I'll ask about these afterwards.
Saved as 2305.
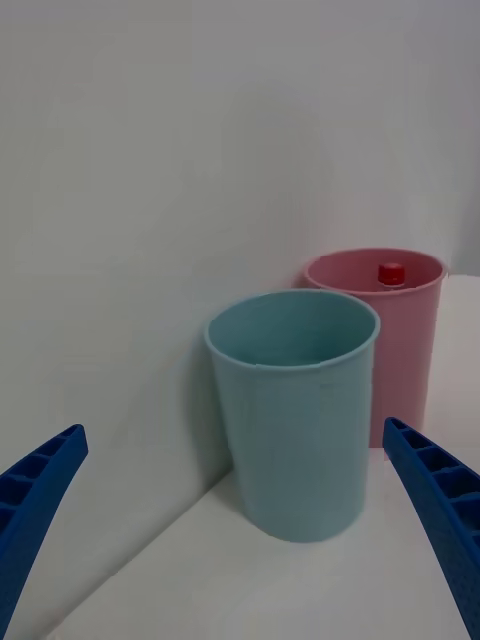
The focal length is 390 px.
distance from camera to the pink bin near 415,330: 442 mm
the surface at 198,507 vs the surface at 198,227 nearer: the surface at 198,227
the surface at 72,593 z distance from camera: 382 mm
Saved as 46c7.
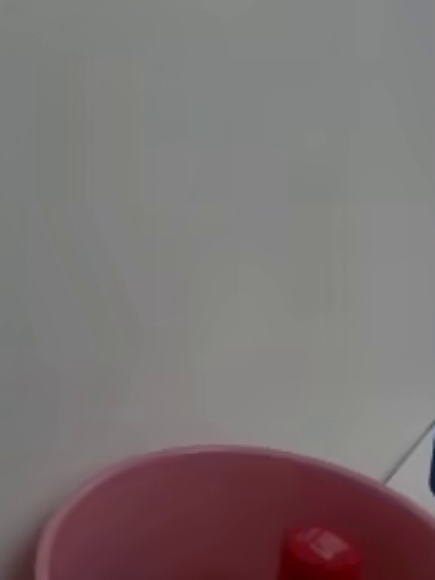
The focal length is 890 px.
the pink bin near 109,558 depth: 384 mm
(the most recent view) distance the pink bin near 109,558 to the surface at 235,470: 70 mm
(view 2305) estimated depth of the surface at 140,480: 413 mm
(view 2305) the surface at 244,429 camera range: 364 mm
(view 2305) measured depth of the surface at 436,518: 105 mm
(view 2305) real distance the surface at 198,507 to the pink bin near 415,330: 325 mm
